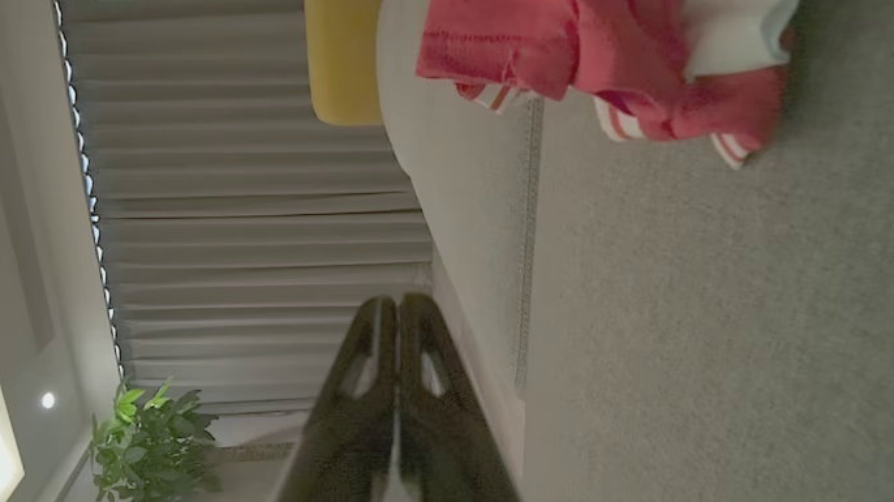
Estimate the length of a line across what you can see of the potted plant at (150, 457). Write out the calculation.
Actual span ≈ 77.2 cm
Edge pixels: (98, 501), (204, 412)
Span in the image = √((204 - 98)² + (501 - 412)²) = 138 px
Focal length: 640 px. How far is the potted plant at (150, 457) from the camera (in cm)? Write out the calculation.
Depth = focal length × actual span / span in the image = 640 × 77.2 / 138 = 358.0 cm
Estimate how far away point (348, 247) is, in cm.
393.4
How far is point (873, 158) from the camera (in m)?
0.13
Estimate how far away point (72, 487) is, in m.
3.68
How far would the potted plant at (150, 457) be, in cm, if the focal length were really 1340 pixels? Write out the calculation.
Depth = focal length × actual span / span in the image = 1340 × 77.2 / 138 = 749.6 cm
